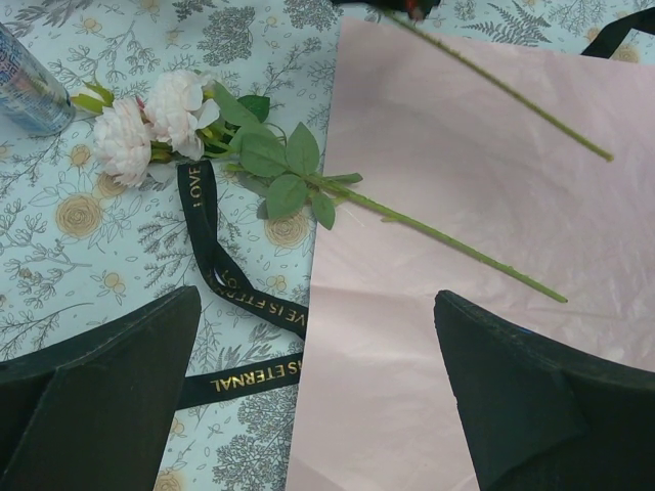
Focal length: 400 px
Find the depth of pixel x=400, y=383.
(A) 344 mm
(B) 620 mm
Answer: A
For this image, determine the depth of pixel x=226, y=168.
(A) 682 mm
(B) 359 mm
(C) 1297 mm
(D) 189 mm
Answer: B
Estimate how far from the lens pixel x=190, y=452 is.
(A) 582 mm
(B) 326 mm
Answer: B
